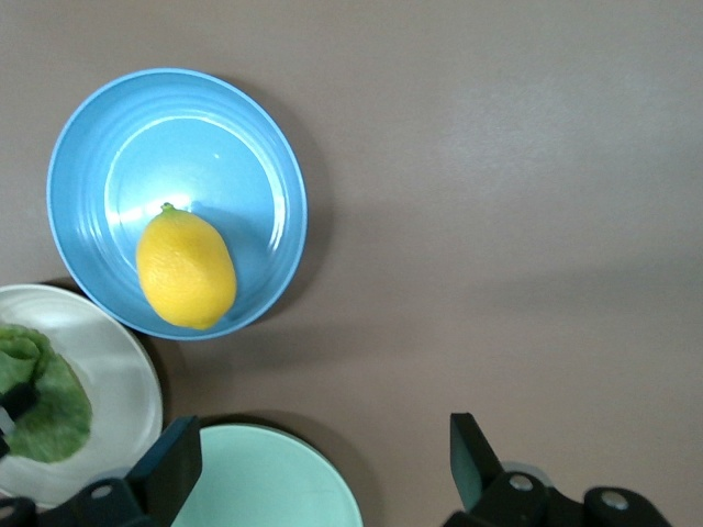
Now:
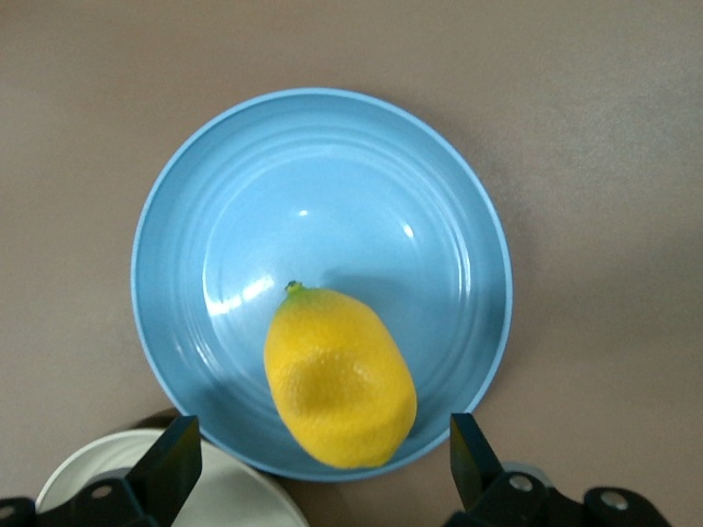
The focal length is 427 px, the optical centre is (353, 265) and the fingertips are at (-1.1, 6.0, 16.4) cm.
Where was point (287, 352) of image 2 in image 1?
[150, 246]
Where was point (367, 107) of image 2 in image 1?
[236, 94]
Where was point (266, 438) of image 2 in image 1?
[134, 306]
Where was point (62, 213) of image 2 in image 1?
out of view
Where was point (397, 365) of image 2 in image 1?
[223, 266]
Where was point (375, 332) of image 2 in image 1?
[210, 243]
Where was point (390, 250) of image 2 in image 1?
[239, 195]
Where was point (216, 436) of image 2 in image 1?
[98, 298]
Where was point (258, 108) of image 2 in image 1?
[160, 76]
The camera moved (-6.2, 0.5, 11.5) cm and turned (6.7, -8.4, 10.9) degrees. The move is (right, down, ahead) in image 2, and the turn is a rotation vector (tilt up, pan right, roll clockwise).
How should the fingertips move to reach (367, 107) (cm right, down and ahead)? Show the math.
Same point in image 1: (236, 94)
Lens distortion: small
With the camera's turn undone = (236, 94) rotated by (-6.7, 8.4, -10.9) degrees = (280, 171)
Parallax in x = 280 − 367 = -87 px
Pixels from centre = 280 − 353 = -73 px
Depth = (focal length × move right − pixels from centre × move ahead) ÷ parallax = (427 × (-6.2) − (-73) × 11.5) ÷ (-87) = (-2647.4 − (-839.5)) ÷ (-87) = -1807.9 ÷ (-87) = 20.8 cm
Right of the camera = (x − centre x) × depth ÷ focal length = (367 − 353) × 20.8 ÷ 427 = 0.7 cm
Down from the camera = (y − centre y) × depth ÷ focal length = (107 − 265) × 20.8 ÷ 427 = -7.7 cm
From the fingertips = (right, down, depth) − fingertips = (0.7, -7.7, 20.8) − (-1.1, 6.0, 16.4) = (1.8, -13.7, 4.4) cm
Between the fingers? no
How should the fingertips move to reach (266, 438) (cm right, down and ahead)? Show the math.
Same point in image 1: (134, 306)
Lens distortion: small
With the camera's turn undone = (134, 306) rotated by (-6.7, 8.4, -10.9) degrees = (219, 387)
Parallax in y = 387 − 438 = -51 px
Pixels from centre = 387 − 265 = 122 px
Depth = (focal length × move down − pixels from centre × move ahead) ÷ parallax = (427 × 0.5 − 122 × 11.5) ÷ (-51) = (213.5 − 1403) ÷ (-51) = -1189.5 ÷ (-51) = 23.3 cm
Right of the camera ≈ -4.8 cm
Down from the camera ≈ 9.6 cm
From the fingertips = (right, down, depth) − fingertips = (-4.8, 9.6, 23.3) − (-1.1, 6.0, 16.4) = (-3.7, 3.6, 6.9) cm
Between the fingers? no
